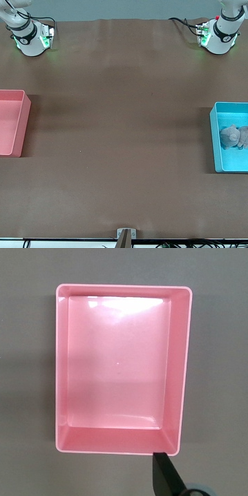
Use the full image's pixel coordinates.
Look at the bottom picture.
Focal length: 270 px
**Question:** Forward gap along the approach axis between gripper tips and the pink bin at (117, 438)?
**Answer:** 15.5 inches

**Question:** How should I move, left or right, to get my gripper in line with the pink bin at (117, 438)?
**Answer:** right

